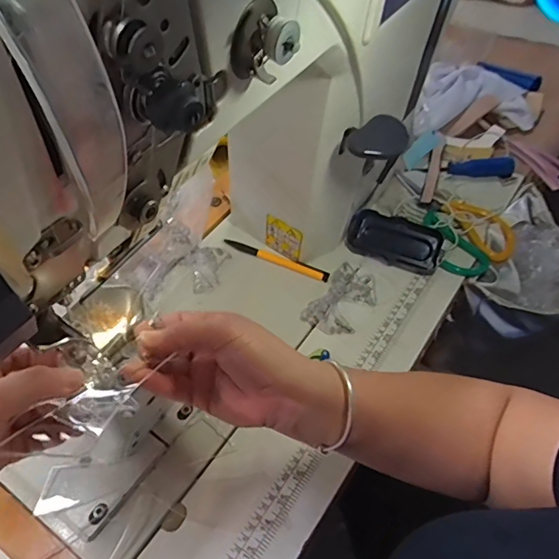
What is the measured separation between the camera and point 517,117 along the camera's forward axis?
738 mm

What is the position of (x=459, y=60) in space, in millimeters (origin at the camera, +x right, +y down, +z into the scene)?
(301, -366, 825)

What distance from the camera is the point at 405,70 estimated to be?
0.698m

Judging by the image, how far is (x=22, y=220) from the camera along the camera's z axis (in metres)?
0.196

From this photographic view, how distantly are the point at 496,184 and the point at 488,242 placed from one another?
114 millimetres

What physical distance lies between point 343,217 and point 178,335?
1.060 ft

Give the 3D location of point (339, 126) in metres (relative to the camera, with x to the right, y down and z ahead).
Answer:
(0.055, -0.140, 0.452)

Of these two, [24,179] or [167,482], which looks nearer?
[24,179]

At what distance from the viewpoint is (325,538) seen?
0.605 m

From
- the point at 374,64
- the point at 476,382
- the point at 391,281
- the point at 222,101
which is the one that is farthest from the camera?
the point at 374,64

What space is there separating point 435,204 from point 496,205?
88 mm

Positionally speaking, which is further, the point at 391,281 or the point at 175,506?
the point at 391,281

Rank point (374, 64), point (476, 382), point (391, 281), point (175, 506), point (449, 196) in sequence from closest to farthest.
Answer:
point (476, 382)
point (175, 506)
point (391, 281)
point (449, 196)
point (374, 64)

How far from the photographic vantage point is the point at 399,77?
2.347ft

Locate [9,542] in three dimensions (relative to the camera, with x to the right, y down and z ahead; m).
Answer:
(-0.231, 0.225, 0.424)

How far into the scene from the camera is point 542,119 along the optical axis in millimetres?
759

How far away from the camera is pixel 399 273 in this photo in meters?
0.591

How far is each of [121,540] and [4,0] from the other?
42.0cm

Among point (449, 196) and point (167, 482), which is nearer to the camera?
point (167, 482)

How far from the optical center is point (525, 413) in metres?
0.366

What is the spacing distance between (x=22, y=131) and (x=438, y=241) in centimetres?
49.1

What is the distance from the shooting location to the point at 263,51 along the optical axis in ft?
0.810

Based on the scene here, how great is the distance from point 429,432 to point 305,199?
27.0cm
